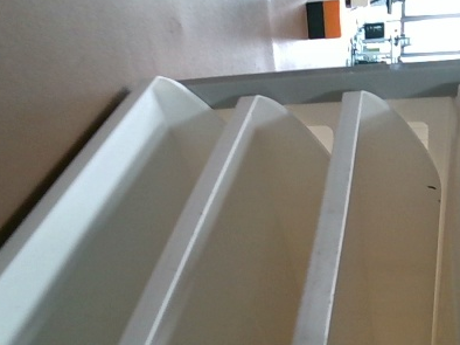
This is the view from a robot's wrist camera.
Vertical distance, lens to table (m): 0.18
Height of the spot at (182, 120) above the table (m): 0.04
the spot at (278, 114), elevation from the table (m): 0.11
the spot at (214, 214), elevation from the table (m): 0.09
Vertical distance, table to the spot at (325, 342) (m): 0.16
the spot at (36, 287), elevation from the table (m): 0.02
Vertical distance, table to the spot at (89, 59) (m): 0.00
